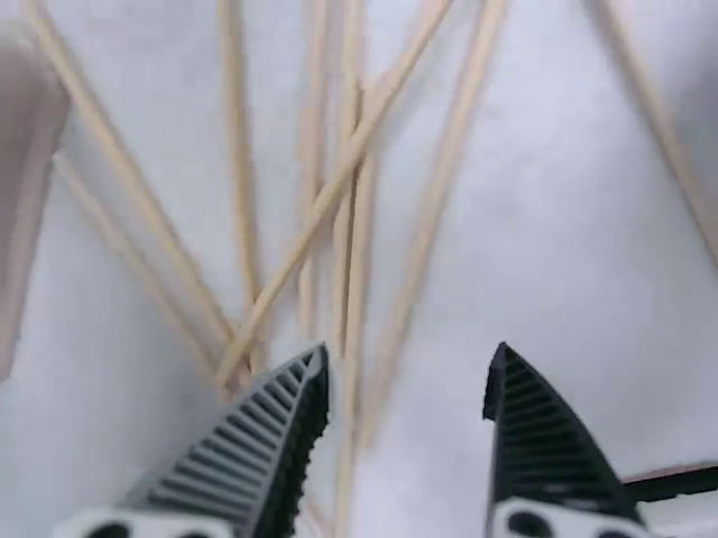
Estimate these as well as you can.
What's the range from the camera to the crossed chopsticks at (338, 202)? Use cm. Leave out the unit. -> 17
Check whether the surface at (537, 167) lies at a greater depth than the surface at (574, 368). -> no
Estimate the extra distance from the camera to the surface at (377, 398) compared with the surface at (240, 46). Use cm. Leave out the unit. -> 5
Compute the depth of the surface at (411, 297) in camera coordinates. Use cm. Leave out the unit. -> 18
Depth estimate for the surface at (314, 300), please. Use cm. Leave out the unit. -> 19
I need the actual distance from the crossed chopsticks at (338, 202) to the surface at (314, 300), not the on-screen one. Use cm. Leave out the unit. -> 4
